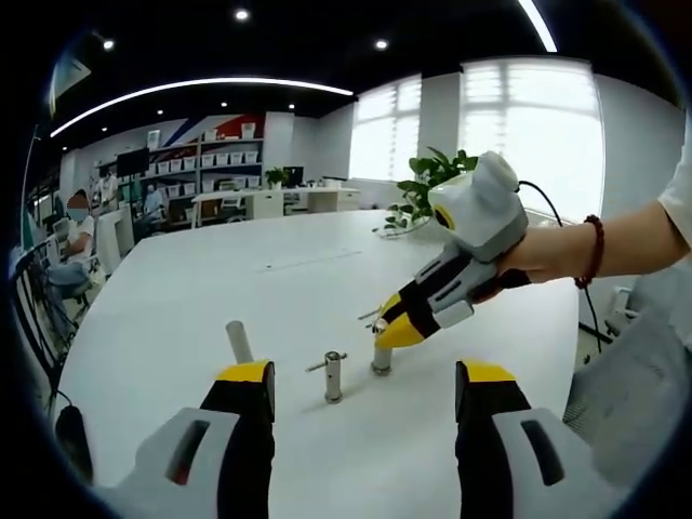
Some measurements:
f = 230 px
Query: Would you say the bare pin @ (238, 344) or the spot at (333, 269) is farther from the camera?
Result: The spot at (333, 269).
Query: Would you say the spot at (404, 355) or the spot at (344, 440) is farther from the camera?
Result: The spot at (404, 355).
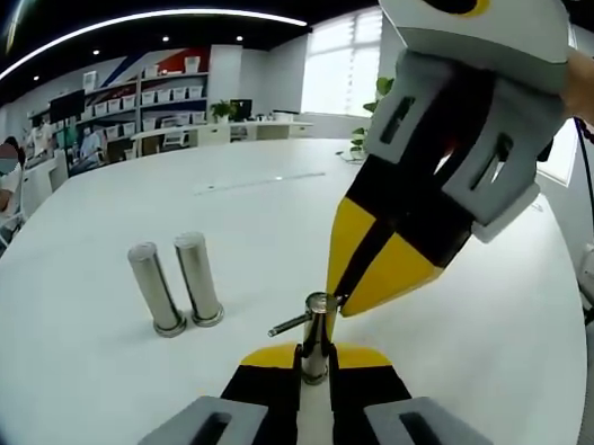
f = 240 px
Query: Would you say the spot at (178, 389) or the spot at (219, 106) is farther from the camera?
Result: The spot at (219, 106).
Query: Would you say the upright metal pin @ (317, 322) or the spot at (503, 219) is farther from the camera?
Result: The upright metal pin @ (317, 322).
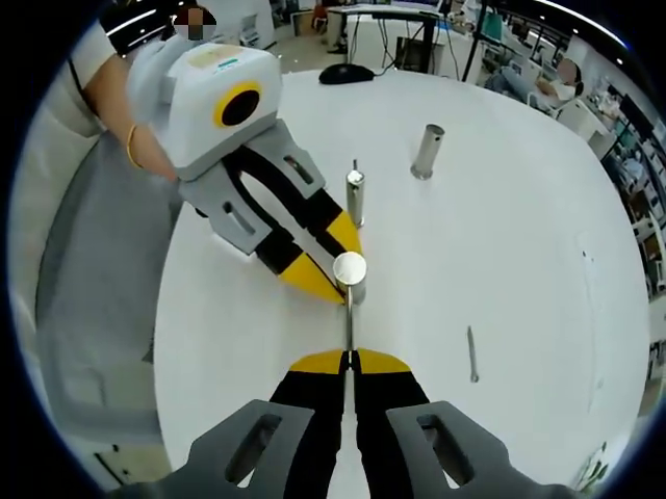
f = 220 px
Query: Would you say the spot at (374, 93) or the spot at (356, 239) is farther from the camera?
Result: The spot at (374, 93).
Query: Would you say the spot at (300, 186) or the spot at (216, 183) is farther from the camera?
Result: The spot at (300, 186).
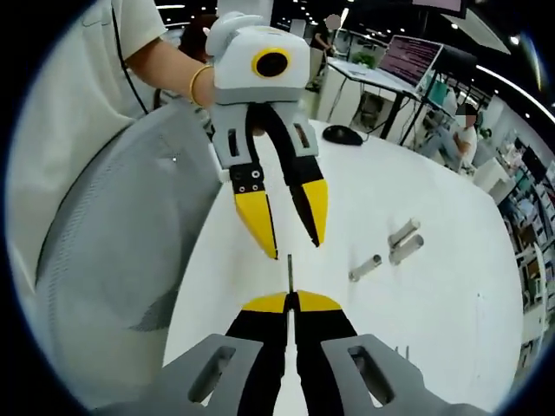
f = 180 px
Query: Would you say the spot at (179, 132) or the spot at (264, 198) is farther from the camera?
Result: The spot at (179, 132).
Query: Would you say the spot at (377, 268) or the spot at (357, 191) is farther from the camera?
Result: The spot at (357, 191).
